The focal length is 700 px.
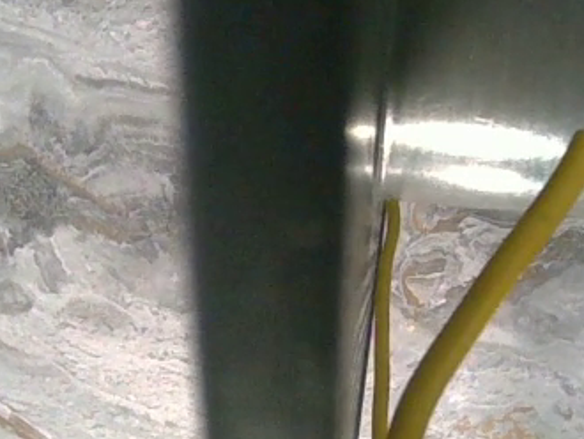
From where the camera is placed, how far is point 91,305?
10.75 inches

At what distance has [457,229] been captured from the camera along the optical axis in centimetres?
22.4

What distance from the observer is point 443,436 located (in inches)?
9.89

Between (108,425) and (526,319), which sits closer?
(526,319)

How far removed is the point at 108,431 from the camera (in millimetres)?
293

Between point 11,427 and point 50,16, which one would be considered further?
point 11,427

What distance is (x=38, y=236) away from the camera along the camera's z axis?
269 mm

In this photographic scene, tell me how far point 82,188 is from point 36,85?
0.039 m

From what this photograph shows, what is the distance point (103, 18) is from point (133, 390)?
0.476 feet

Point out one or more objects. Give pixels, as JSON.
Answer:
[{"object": "cable", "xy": [471, 326]}]

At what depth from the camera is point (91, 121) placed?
0.807ft

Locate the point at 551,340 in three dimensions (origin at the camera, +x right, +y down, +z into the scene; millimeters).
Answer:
(86, 40, 228)

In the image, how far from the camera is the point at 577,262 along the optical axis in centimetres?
21.7

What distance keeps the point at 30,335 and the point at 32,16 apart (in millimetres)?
128

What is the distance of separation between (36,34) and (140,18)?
0.040 meters

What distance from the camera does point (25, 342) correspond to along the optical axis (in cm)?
28.9

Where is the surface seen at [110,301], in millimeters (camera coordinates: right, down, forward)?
(-70, 32, 270)
